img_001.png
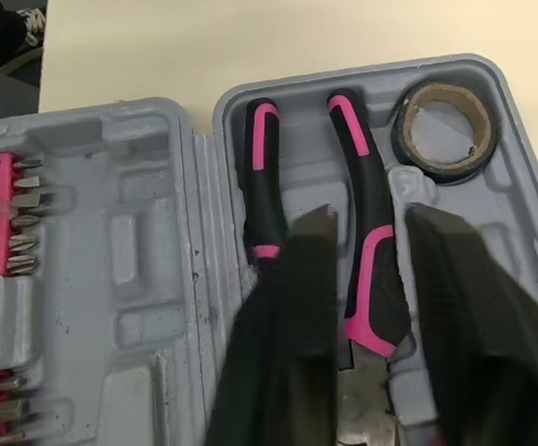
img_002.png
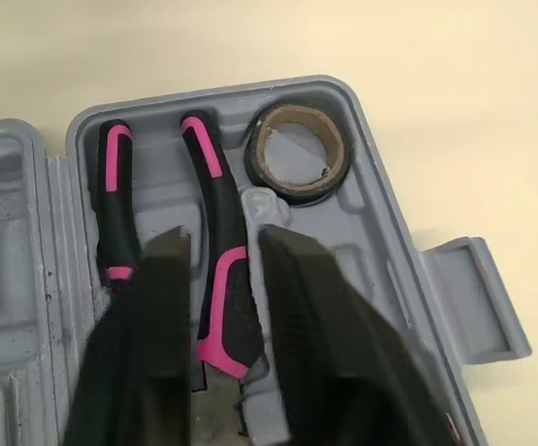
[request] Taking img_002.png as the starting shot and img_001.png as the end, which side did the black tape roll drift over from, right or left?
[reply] left
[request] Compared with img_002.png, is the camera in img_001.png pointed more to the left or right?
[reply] left
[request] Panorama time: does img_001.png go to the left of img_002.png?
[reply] yes
